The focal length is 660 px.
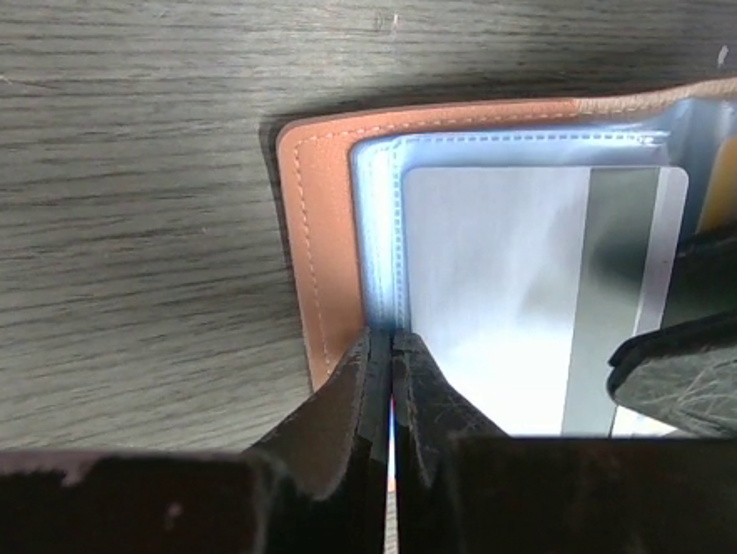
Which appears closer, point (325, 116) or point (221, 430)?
point (325, 116)

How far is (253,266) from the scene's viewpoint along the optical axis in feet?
0.440

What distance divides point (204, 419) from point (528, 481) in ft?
0.398

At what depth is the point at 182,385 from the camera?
0.138 metres

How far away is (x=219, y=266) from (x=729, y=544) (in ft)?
0.367

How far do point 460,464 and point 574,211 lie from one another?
111 mm

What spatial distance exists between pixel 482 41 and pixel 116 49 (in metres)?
0.072

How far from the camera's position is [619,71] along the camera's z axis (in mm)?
157

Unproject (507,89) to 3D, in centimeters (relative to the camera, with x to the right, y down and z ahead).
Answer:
(3.1, -4.2, 14.4)

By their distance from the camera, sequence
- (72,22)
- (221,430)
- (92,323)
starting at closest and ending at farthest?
(72,22), (92,323), (221,430)

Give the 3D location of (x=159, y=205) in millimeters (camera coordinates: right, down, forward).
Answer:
(-38, -13, 121)

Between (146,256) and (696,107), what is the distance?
0.379ft

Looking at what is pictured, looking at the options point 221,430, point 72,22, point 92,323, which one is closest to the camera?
point 72,22

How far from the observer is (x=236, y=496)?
0.033 meters

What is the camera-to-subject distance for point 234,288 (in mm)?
134

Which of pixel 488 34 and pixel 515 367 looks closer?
pixel 488 34

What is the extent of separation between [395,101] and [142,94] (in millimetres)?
49

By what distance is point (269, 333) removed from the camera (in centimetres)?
14.2

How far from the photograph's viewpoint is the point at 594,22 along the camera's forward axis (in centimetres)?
14.7

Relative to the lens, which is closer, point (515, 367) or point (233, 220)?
point (233, 220)

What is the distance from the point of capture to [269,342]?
14.3cm

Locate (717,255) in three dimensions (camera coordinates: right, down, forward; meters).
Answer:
(0.073, -0.005, 0.133)

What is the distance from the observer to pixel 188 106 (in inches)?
4.54
